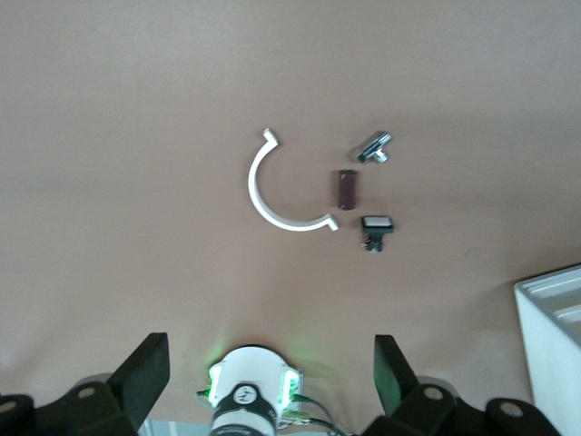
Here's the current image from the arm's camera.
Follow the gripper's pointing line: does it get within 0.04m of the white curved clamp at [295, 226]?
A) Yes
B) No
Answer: A)
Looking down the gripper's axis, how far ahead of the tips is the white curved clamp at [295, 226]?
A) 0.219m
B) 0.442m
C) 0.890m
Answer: B)
